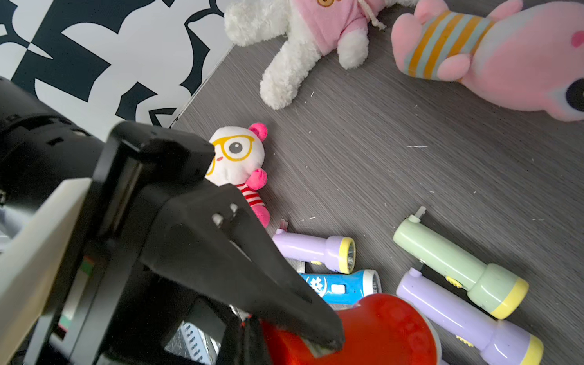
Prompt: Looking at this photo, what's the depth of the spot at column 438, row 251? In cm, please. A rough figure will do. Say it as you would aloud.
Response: thirty-three centimetres

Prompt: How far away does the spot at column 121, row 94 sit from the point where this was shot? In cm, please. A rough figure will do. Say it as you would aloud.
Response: fifty-six centimetres

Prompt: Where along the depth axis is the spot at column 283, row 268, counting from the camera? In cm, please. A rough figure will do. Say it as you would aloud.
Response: eleven centimetres

